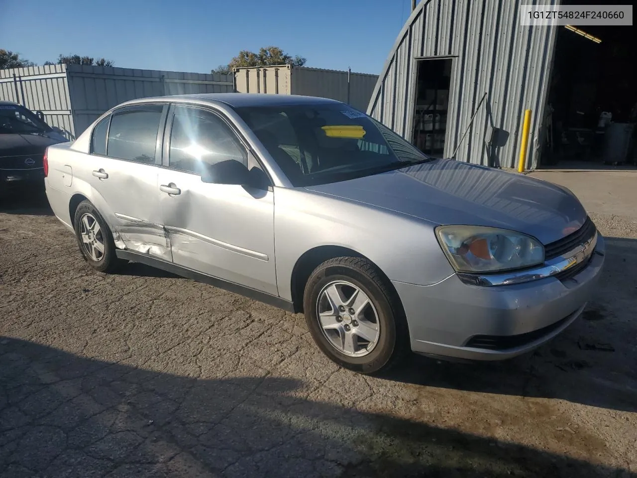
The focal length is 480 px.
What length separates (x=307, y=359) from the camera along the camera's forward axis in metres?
3.19

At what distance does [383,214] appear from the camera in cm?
269

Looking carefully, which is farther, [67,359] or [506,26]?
[506,26]

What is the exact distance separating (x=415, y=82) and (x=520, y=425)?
972 centimetres

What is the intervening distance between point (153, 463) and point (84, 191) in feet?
10.1

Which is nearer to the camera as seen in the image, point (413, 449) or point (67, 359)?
point (413, 449)

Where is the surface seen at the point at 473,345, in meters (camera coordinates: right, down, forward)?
(0.82, 0.57, 2.53)

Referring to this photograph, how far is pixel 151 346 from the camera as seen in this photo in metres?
3.38

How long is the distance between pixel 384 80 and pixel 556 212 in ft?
30.6

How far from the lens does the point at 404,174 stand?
134 inches

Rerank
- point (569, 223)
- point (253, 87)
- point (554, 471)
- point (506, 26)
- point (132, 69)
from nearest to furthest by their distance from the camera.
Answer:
point (554, 471)
point (569, 223)
point (506, 26)
point (132, 69)
point (253, 87)

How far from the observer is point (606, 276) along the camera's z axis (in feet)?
14.5

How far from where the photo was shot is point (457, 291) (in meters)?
2.46

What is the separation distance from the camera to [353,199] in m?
2.85

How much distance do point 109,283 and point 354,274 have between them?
9.31ft

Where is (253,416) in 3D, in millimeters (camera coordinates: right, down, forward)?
(-357, 975, 2621)

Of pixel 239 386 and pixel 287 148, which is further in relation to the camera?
pixel 287 148

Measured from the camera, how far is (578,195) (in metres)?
7.78

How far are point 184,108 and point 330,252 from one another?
186cm

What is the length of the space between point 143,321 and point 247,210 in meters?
1.34

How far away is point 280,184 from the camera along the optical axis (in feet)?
10.3

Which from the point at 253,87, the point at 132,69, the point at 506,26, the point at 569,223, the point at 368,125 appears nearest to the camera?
the point at 569,223

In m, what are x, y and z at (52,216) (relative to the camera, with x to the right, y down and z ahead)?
(-4.05, -0.34, 7.25)
